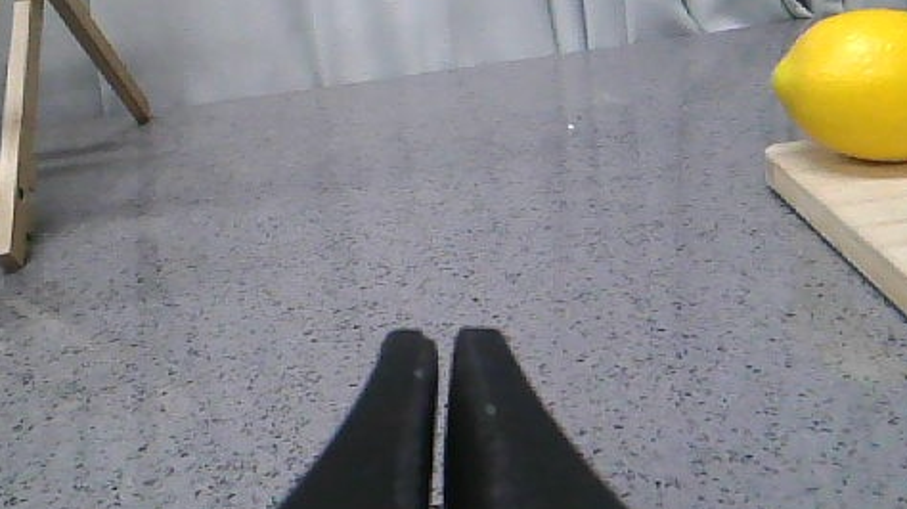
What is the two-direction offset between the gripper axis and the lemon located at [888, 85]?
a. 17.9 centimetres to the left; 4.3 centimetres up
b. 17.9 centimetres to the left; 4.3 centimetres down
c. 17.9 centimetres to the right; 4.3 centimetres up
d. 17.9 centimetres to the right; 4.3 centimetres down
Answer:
d
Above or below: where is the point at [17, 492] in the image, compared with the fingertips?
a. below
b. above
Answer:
a
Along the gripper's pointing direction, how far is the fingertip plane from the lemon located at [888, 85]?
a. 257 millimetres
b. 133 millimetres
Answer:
a
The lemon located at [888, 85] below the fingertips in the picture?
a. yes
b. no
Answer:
b
